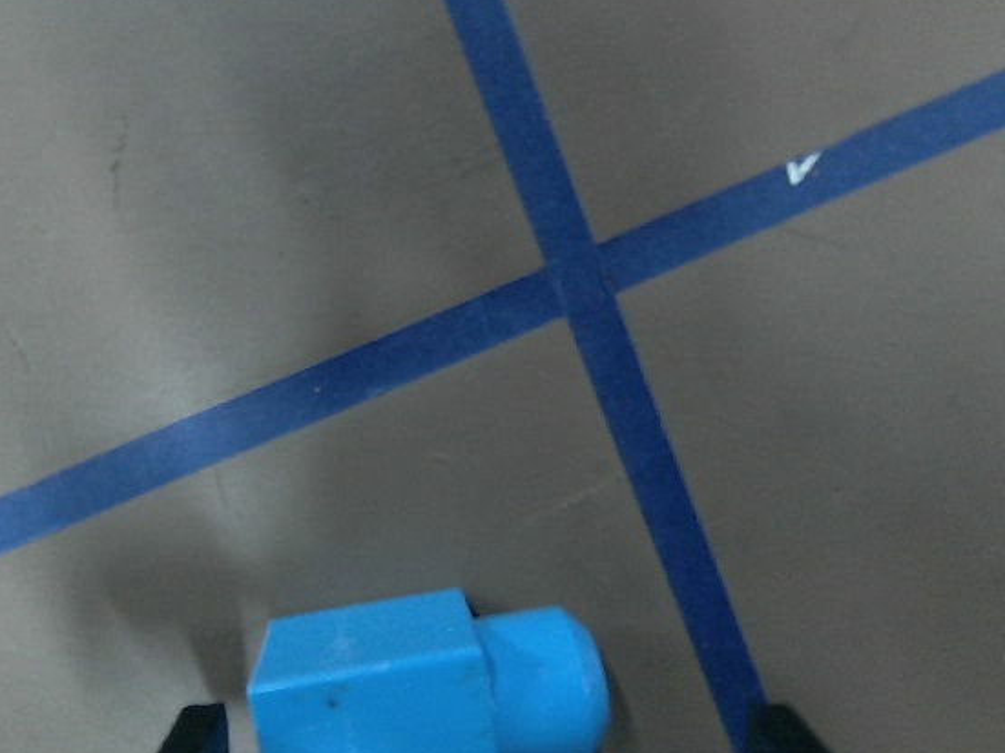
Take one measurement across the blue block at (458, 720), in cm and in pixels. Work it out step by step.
Physical size ≈ 5.8 cm
Opposite edges: (254, 720), (606, 720)
Apparent size = 606 - 254 = 352 px
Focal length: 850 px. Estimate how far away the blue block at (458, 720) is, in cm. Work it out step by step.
Distance = focal length × physical size / apparent size = 850 × 5.8 / 352 = 14.0 cm
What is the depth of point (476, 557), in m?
0.163
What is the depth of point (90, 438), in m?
0.157
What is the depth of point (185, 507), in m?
0.159
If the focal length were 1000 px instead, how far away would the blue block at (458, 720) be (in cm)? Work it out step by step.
Distance = focal length × physical size / apparent size = 1000 × 5.8 / 352 = 16.5 cm
